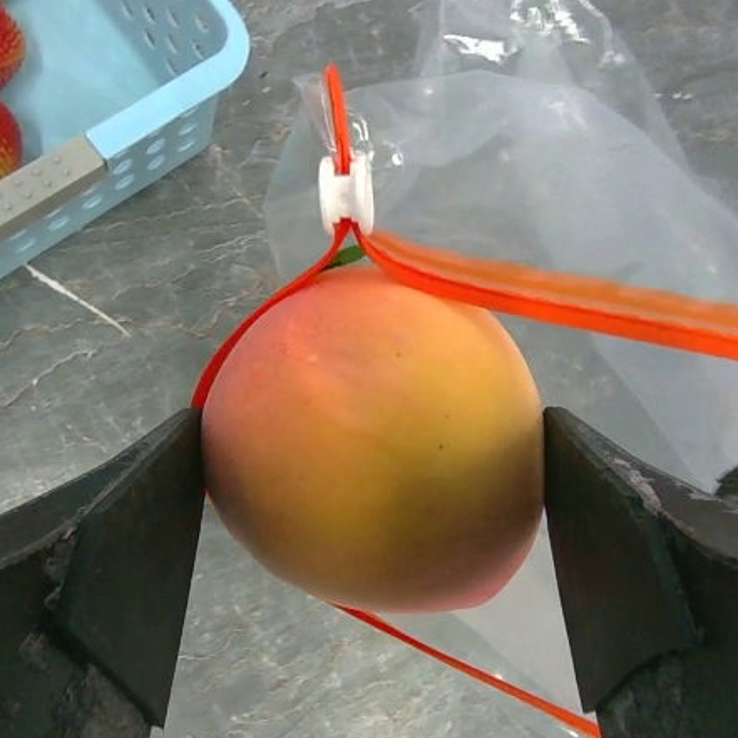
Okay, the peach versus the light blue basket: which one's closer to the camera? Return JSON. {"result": "peach"}
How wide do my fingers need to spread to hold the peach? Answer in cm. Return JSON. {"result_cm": 6.9}
